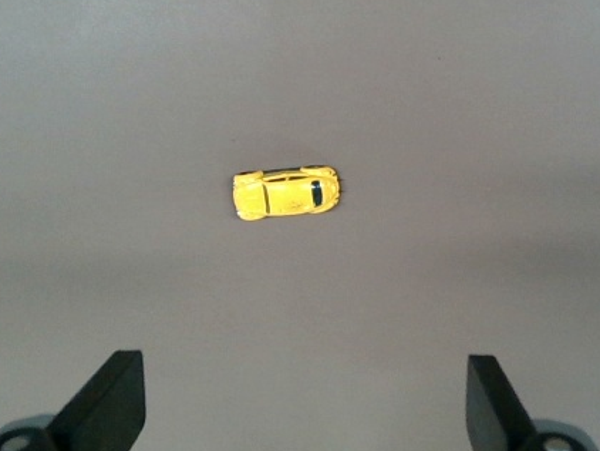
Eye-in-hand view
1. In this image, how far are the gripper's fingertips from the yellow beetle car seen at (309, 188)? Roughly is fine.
37 centimeters in a straight line.
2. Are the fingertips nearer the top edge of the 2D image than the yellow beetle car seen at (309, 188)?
No.
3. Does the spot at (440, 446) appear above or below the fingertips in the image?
The spot at (440, 446) appears below the fingertips in the image.
